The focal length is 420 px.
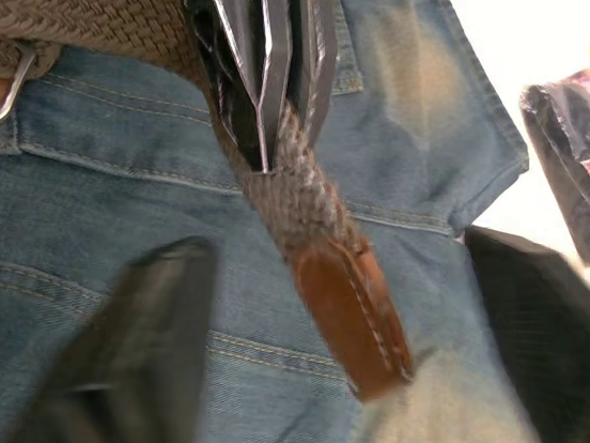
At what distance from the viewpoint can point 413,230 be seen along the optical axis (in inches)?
9.98

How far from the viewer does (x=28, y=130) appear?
188mm

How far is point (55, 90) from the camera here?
19.7 cm

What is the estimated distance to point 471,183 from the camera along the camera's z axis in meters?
0.284

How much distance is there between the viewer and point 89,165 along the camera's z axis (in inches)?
7.77

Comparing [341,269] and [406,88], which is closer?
[341,269]

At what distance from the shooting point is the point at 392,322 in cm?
9.5

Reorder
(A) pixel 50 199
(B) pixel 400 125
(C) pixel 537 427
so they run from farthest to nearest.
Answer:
(B) pixel 400 125 > (A) pixel 50 199 > (C) pixel 537 427

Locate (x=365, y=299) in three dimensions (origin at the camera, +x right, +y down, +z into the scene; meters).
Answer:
(0.016, 0.017, 0.093)

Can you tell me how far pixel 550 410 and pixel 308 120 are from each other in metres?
0.076

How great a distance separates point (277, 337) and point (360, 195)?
95mm

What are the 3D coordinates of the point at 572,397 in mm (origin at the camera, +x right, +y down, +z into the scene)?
(46, 29, 68)

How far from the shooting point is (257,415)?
0.199 meters

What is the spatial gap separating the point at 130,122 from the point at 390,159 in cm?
15.1

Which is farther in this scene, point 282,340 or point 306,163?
point 282,340

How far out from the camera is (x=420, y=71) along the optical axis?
0.289 meters

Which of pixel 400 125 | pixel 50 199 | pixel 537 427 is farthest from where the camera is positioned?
pixel 400 125

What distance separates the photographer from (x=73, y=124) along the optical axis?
0.649 ft

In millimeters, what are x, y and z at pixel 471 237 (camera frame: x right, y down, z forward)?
(41, 4, 96)

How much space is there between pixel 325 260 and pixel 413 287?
0.536ft

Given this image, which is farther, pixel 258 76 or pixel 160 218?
pixel 160 218

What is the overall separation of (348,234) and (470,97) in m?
0.265

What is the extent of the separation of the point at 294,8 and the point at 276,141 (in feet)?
0.103
